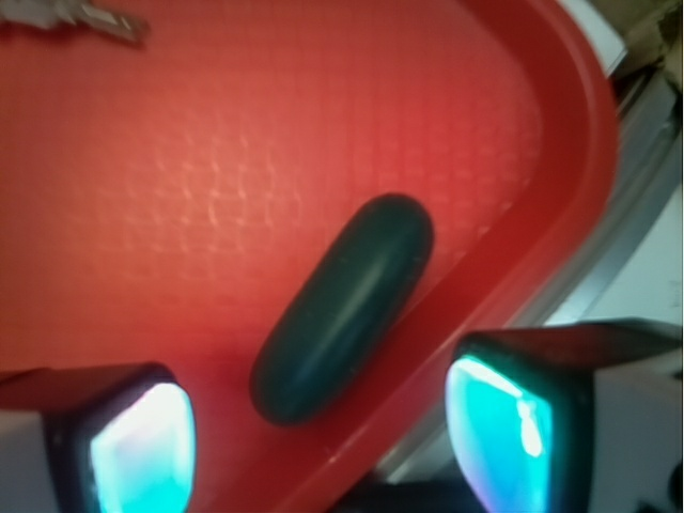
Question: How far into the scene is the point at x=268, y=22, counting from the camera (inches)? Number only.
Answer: 4.8

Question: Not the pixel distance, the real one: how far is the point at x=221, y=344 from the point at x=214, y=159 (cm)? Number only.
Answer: 6.3

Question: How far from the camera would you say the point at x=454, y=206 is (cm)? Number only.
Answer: 12.5

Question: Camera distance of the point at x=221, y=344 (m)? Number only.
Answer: 0.119

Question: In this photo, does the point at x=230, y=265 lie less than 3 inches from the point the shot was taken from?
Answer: No.

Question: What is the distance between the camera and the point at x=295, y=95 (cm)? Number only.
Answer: 12.2

